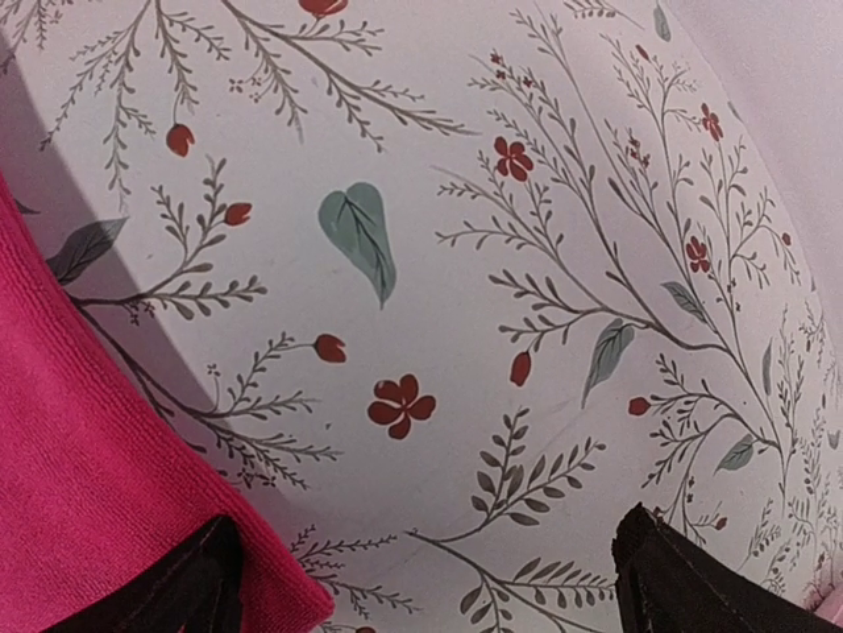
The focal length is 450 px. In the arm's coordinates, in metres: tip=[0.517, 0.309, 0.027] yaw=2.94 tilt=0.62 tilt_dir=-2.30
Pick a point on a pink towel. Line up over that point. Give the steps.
Pink towel: at (103, 488)
Spot straight below the gripper: (404, 515)
Offset right in the picture ≈ -0.074 m
Offset up in the picture ≈ 0.013 m
Picture right, in the arm's axes = (cos(yaw), sin(yaw)) = (cos(2.94), sin(2.94)) = (-0.980, 0.200)
Picture up, in the arm's axes = (-sin(yaw), cos(yaw)) = (-0.200, -0.980)
Move = offset right × picture right + offset up × picture up = -0.074 × (-0.980, 0.200) + 0.013 × (-0.200, -0.980) = (0.070, -0.028) m
Goal = tip + move = (0.517, 0.309) + (0.070, -0.028) = (0.587, 0.281) m
Length of the move = √(0.070² + (-0.028)²) = 0.075 m
Already lined up (within 0.02 m)? 0.075 ≥ 0.02, so no
